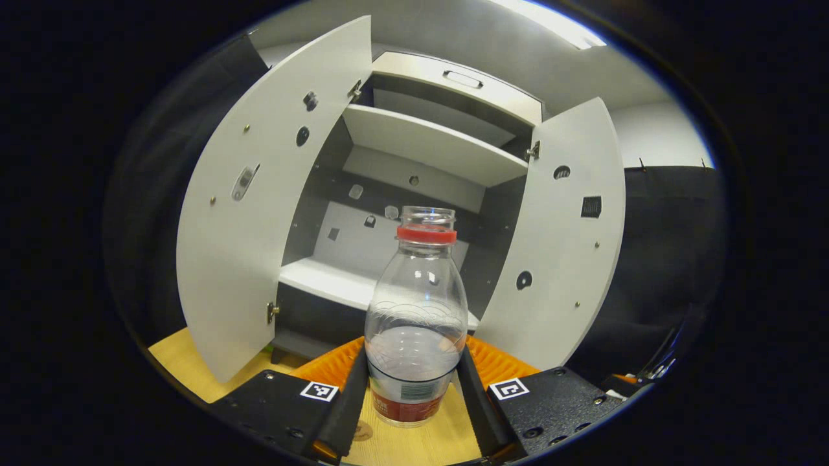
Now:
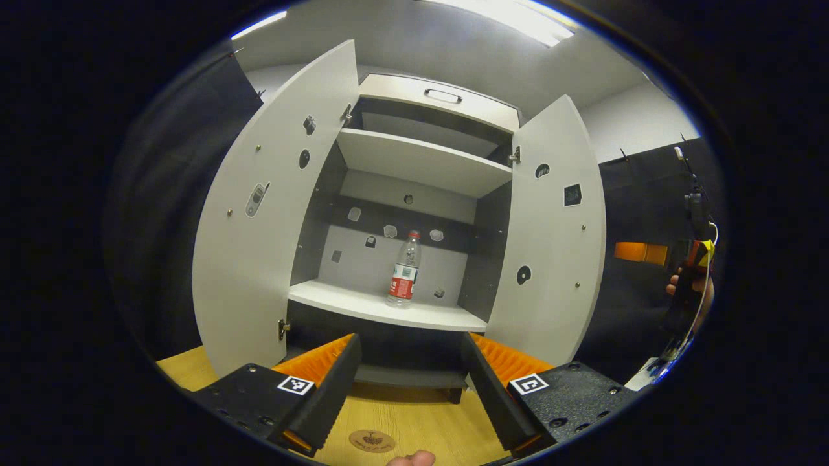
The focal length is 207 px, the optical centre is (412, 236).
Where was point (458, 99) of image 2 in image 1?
[479, 85]
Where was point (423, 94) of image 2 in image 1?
[442, 75]
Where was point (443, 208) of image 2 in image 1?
[449, 193]
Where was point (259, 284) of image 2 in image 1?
[247, 270]
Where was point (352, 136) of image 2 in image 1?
[360, 112]
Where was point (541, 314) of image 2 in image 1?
[534, 324]
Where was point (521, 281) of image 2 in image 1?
[520, 286]
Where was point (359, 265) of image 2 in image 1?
[356, 244]
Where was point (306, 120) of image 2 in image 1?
[306, 96]
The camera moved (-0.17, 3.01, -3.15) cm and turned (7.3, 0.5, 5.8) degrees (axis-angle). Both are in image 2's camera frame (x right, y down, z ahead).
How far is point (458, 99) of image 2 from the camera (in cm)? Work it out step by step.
Match in image 1: (479, 85)
Lens distortion: too large to triangulate
Depth by eye ≈ 51.3 cm
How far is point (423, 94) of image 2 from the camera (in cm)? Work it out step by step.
Match in image 1: (442, 75)
Lens distortion: too large to triangulate
Depth by eye ≈ 50.3 cm
